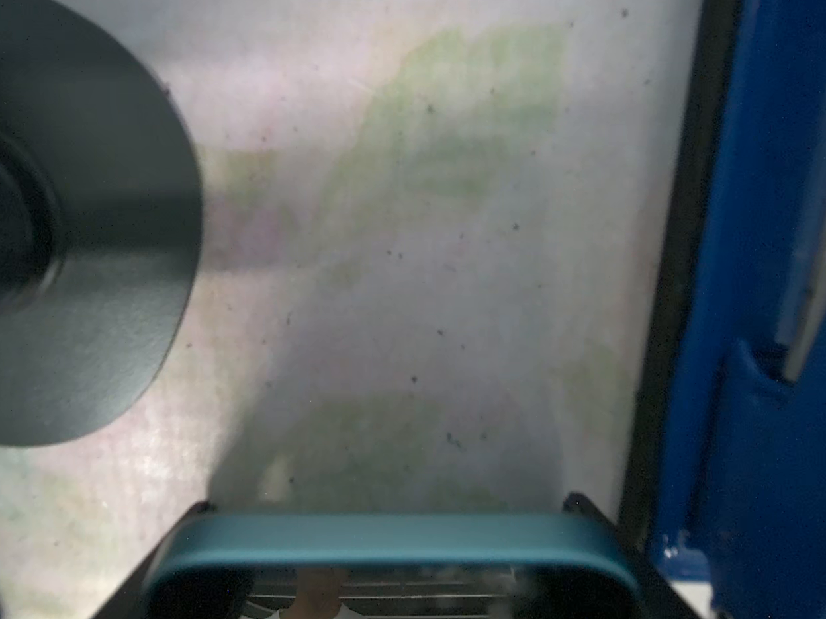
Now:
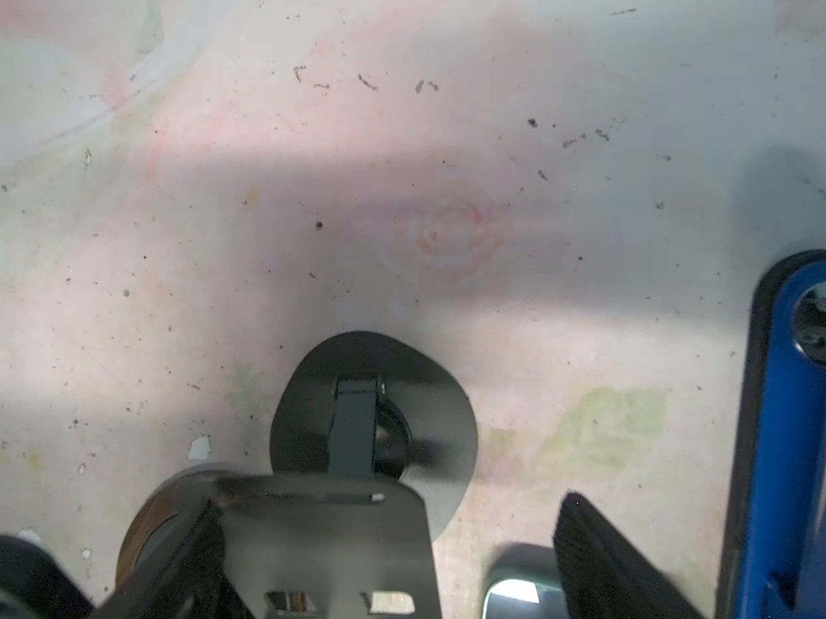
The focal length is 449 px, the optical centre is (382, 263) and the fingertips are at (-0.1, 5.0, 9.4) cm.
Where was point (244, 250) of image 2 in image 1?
out of view
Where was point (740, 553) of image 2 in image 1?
[681, 312]
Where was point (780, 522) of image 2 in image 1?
[755, 245]
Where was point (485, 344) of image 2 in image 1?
out of view
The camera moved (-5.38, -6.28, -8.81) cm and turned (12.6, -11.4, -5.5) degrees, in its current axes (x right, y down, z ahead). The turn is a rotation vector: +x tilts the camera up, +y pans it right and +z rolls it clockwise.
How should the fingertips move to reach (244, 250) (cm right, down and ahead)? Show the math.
Same point in image 1: out of view, so can't triangulate
Estimated depth ≈ 19.8 cm
Right of the camera = (x - centre x) * depth / focal length = (244 - 382) * 19.8 / 449 = -6.1 cm
Down from the camera = (y - centre y) * depth / focal length = (250 - 263) * 19.8 / 449 = -0.6 cm
Offset = (right, down, depth) - fingertips = (-6.1, -0.6, 19.8) - (-0.1, 5.0, 9.4) = (-6.0, -5.6, 10.4) cm
If I closed now, would that point be between the fingertips? no
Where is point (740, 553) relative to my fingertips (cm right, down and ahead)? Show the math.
Same point in image 1: (681, 312)
Lens distortion: small
Corrected for the turn = (681, 312) rotated by (-12.6, 11.4, 5.5) degrees = (846, 477)
Shift in x = 846 - 740 = 106 px
Pixels from centre = 846 - 382 = 464 px
Depth = (focal length * move right - pixels from centre * move ahead) / shift = (449 * (-5.38) - 464 * (-8.81)) / 106 = (-2415.62 - (-4087.84)) / 106 = 1672.22 / 106 = 15.8 cm
Right of the camera ≈ 12.7 cm
Down from the camera ≈ 9.5 cm
Offset = (right, down, depth) - fingertips = (12.7, 9.5, 15.8) - (-0.1, 5.0, 9.4) = (12.8, 4.5, 6.4) cm
If I closed now, would that point be between the fingertips? no
